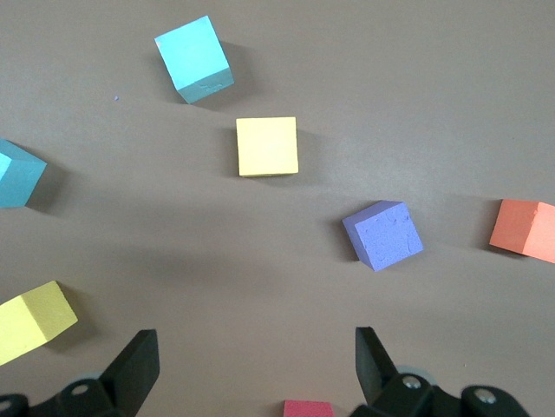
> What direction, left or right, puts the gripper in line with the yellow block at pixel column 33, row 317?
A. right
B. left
B.
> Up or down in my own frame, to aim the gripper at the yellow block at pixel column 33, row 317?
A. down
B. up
A.
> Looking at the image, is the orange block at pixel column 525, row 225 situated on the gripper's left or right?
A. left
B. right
B.
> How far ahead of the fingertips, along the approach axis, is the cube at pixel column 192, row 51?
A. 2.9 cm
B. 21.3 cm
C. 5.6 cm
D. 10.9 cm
B.
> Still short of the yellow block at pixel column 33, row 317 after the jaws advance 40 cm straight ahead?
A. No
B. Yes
A.
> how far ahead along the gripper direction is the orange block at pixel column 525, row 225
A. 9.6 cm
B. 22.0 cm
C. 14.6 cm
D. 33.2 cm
B.
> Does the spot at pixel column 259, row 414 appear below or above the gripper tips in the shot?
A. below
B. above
A.
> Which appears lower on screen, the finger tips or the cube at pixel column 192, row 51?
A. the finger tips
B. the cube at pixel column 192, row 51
A.
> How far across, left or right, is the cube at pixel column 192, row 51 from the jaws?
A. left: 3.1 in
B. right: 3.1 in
A.
